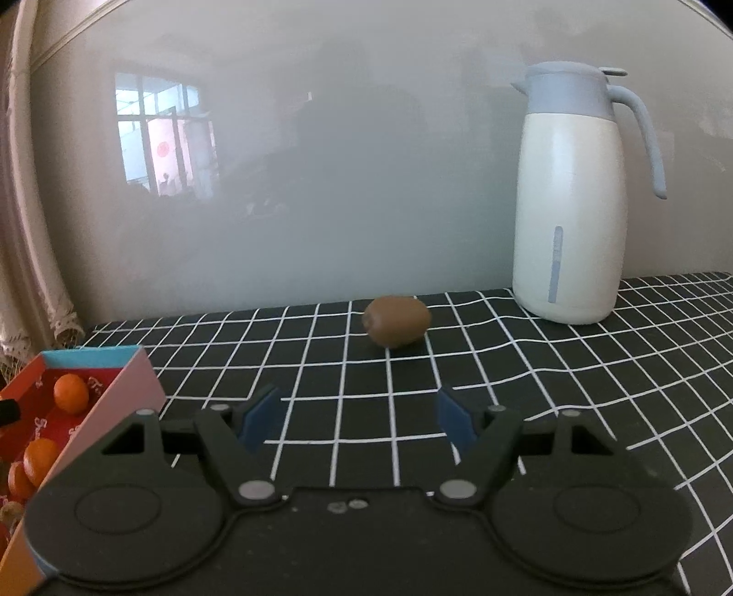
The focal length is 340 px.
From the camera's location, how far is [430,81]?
32.5 centimetres

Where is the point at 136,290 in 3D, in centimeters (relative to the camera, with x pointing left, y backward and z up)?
(35.1, -45.7, 3.5)

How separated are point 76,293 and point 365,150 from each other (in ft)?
1.810

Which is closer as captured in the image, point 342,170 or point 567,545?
point 567,545

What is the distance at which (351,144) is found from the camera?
0.364 m

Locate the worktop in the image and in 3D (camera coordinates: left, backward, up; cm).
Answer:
(573, 394), at (-16.4, -22.1, -6.3)

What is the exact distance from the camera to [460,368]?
27.6 cm

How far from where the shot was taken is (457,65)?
313 mm

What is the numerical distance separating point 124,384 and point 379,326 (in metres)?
0.215

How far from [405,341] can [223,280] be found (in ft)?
0.900

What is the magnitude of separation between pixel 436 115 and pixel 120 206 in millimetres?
455

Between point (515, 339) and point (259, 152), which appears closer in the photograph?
point (515, 339)

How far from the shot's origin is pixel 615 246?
0.264 m

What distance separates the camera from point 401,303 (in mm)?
302

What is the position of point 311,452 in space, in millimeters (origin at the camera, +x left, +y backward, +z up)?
(32, -211, -92)

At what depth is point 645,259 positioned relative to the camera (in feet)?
1.267

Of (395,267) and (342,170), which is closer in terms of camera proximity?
(342,170)

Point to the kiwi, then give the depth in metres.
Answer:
(396,326), 0.295 metres

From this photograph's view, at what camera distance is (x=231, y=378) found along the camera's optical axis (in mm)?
294
